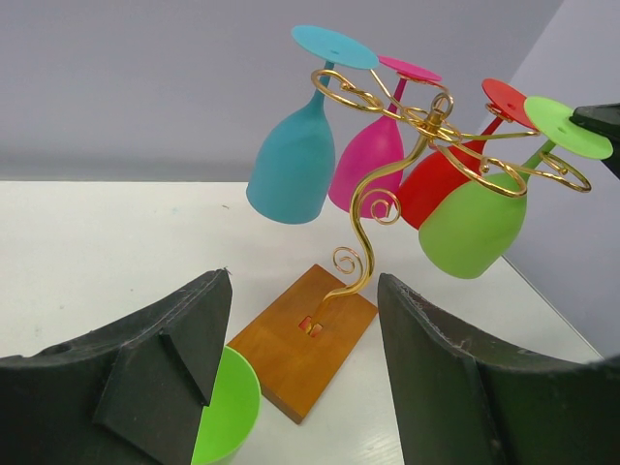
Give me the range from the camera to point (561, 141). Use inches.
10.9

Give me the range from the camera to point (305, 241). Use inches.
25.9

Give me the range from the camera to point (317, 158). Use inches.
13.8

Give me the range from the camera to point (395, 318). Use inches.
4.7

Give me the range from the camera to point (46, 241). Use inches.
19.2

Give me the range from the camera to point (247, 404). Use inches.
10.7

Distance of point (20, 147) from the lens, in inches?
22.0

